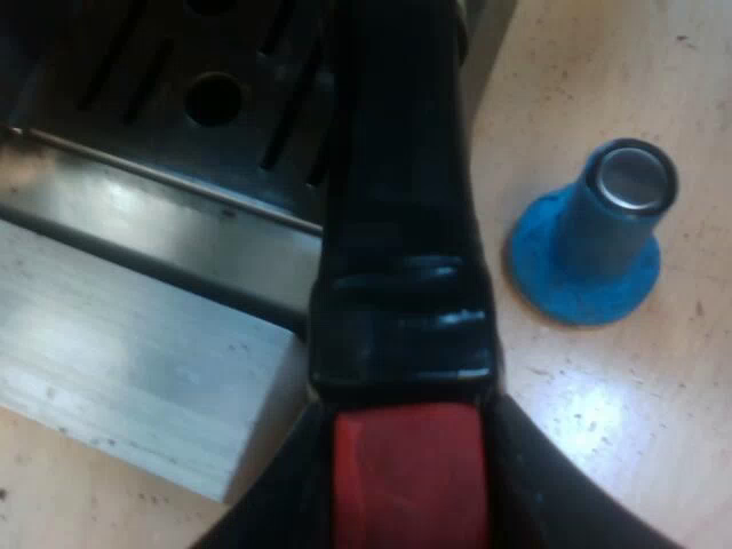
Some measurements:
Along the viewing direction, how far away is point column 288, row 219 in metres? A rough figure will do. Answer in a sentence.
The depth is 0.20 m.
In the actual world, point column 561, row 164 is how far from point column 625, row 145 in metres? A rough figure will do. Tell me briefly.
About 0.08 m.
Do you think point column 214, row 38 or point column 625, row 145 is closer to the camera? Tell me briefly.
Point column 625, row 145, it seems.
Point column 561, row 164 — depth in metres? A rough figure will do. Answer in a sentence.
That's 0.26 m.
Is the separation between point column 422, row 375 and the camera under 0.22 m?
Yes
